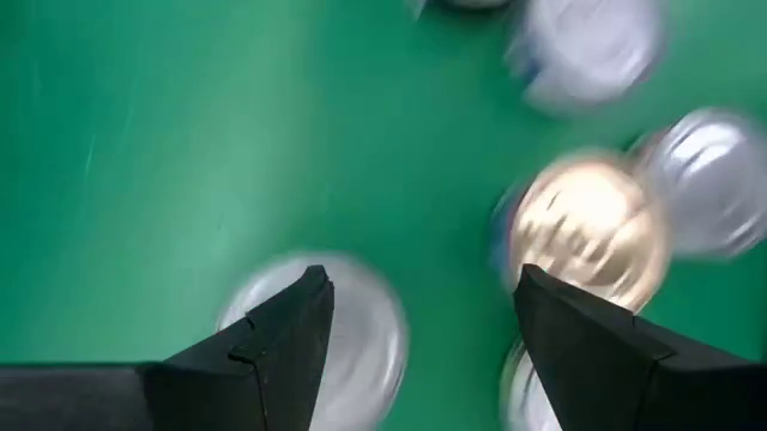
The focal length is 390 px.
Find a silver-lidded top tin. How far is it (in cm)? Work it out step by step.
Pixel: (701, 163)
Endpoints: (684, 116), (746, 250)
Size in the image = √((746 − 684)² + (250 − 116)²) = 148 px
True size ≈ 8.9 cm
Depth = focal length × true size / size in the image = 390 × 8.9 / 148 = 23.5 cm
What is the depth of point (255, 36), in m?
0.214
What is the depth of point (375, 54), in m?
0.228
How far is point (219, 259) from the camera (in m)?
0.203
